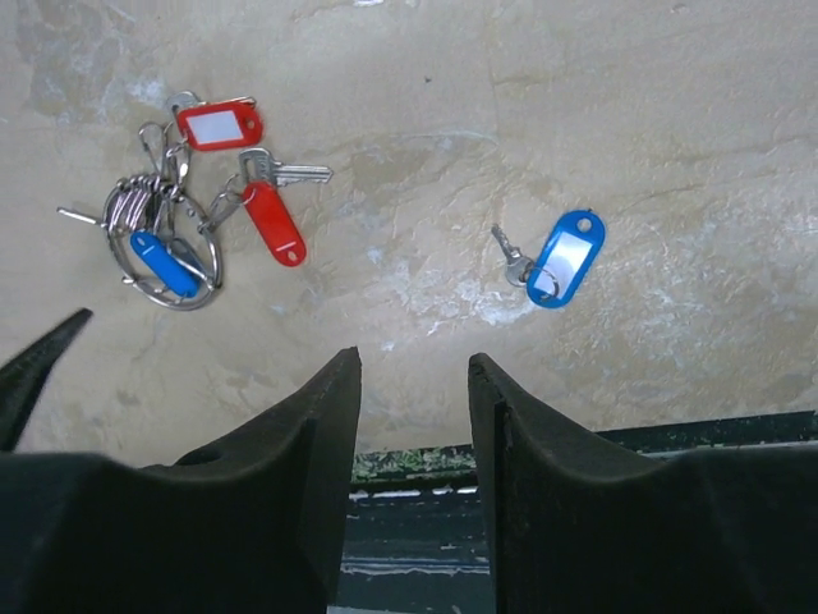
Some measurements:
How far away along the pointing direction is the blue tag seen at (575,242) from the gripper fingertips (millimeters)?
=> approx. 81 mm
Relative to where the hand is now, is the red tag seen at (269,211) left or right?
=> left
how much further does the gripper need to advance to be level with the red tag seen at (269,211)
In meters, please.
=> approx. 0.126 m
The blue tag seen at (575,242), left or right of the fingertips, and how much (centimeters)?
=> 7.1 cm to the right
